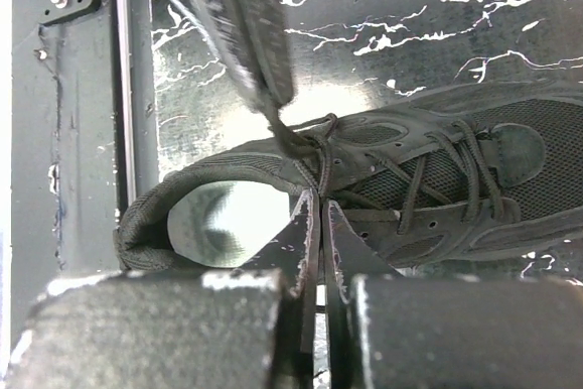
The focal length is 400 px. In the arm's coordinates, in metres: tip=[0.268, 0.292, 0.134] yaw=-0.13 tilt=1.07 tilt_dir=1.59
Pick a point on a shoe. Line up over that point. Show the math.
Shoe: at (488, 170)
Where the gripper would land: (371, 217)
Offset right in the picture ≈ 0.065 m
Offset up in the picture ≈ 0.018 m
Picture right, in the arm's axes = (cos(yaw), sin(yaw)) = (cos(-0.13), sin(-0.13)) = (0.992, -0.130)
Picture up, in the arm's axes = (-sin(yaw), cos(yaw)) = (0.130, 0.992)
Move = offset right × picture right + offset up × picture up = 0.065 × (0.992, -0.130) + 0.018 × (0.130, 0.992) = (0.067, 0.009) m
New position = tip + move = (0.268, 0.292) + (0.067, 0.009) = (0.335, 0.301) m
Length of the move = √(0.067² + 0.009²) = 0.068 m
Lined up already (within 0.02 m)? 0.068 ≥ 0.02, so no
